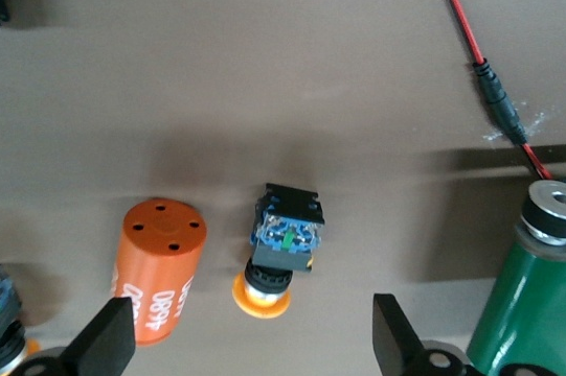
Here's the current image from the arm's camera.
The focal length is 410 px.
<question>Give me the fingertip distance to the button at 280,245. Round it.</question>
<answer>0.06 metres</answer>
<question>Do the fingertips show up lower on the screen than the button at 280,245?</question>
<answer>yes</answer>
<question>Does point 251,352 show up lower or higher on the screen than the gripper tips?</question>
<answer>lower</answer>
